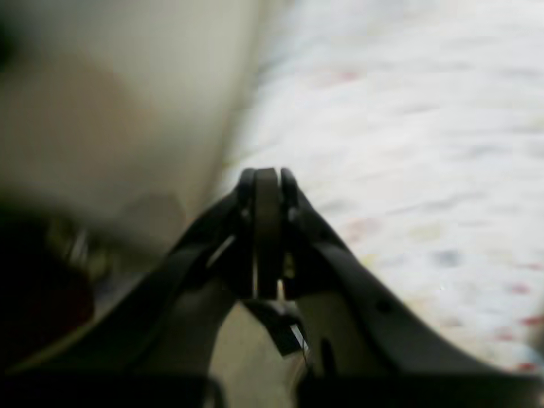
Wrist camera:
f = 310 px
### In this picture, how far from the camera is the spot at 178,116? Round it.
Roughly 21 centimeters.

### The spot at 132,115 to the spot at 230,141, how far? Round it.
The distance is about 7 centimeters.

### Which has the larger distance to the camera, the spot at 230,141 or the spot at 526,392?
The spot at 230,141, I'd say.

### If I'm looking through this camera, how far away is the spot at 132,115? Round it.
20 centimeters, roughly.

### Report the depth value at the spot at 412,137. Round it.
It's 22 centimeters away.

